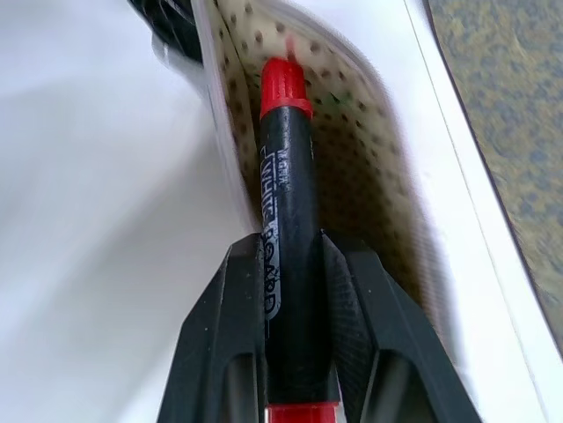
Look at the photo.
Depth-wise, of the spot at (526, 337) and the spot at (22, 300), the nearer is the spot at (22, 300).
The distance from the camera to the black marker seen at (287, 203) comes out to 99 mm.
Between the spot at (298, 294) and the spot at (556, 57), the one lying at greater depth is the spot at (556, 57).
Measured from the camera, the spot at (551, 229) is 291 mm away.
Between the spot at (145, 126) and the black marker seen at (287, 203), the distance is 172 mm.
